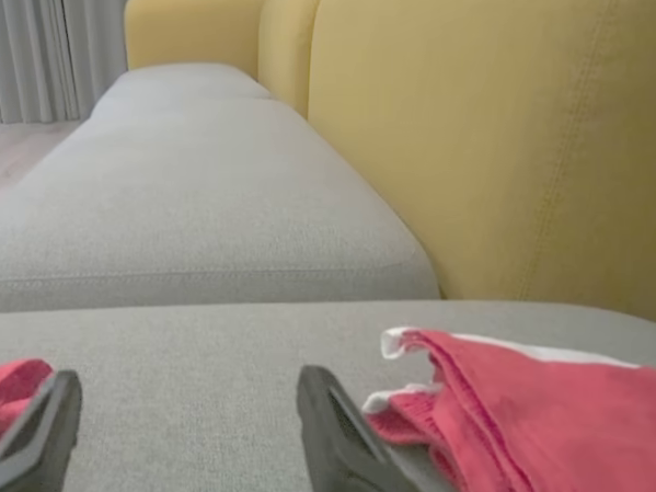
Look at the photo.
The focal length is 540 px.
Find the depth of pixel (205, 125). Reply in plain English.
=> Relative to the camera, pixel (205, 125) sits at a depth of 106.3 centimeters.
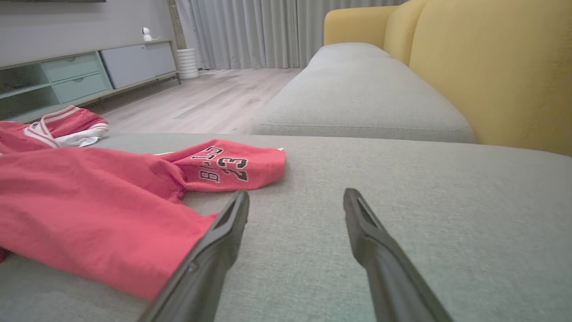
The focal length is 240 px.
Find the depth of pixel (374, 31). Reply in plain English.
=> Relative to the camera, pixel (374, 31) sits at a depth of 242.6 centimeters.
